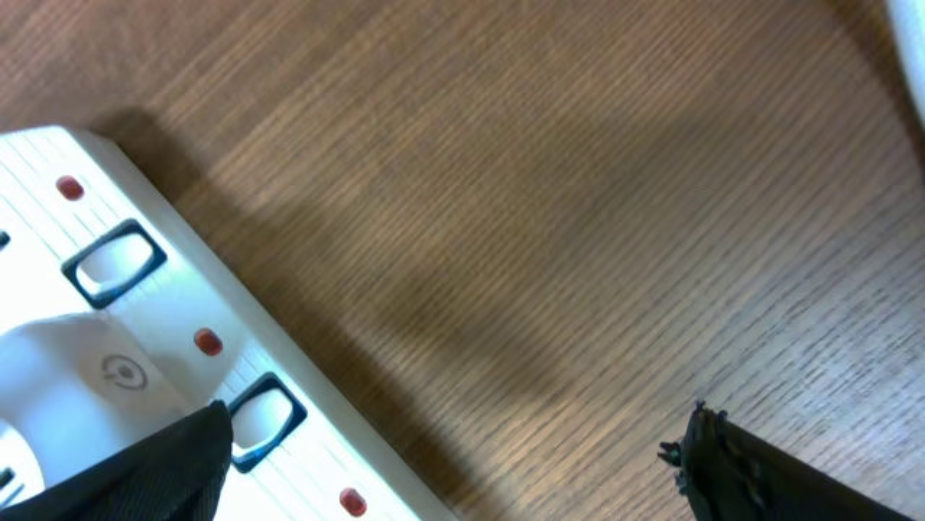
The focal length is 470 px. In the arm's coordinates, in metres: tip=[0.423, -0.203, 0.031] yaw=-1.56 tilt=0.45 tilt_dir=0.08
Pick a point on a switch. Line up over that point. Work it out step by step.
Switch: at (117, 261)
Where the gripper would land: (462, 383)
Gap right in the picture ≈ -0.087 m
Gap up in the picture ≈ 0.035 m
Picture right, in the arm's axes = (cos(yaw), sin(yaw)) = (cos(-1.56), sin(-1.56)) = (0.011, -1.000)
Picture up, in the arm's axes = (-sin(yaw), cos(yaw)) = (1.000, 0.011)
Move = gap right * picture right + gap up * picture up = -0.087 * (0.011, -1.000) + 0.035 * (1.000, 0.011) = (0.034, 0.087) m
Target = tip + move = (0.423, -0.203) + (0.034, 0.087) = (0.457, -0.116) m
Distance to move = sqrt(0.034^2 + 0.087^2) = 0.093 m
Already lined up (within 0.02 m)? 0.093 >= 0.02, so no
